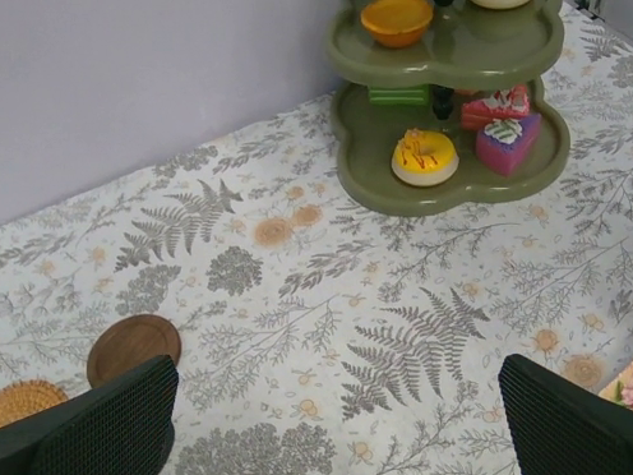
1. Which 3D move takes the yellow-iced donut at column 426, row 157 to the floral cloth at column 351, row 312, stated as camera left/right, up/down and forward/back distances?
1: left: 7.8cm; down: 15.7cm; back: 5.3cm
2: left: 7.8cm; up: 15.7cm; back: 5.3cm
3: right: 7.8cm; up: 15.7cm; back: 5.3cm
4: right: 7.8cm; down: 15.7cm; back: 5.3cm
1
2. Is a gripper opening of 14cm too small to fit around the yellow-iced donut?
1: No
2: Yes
1
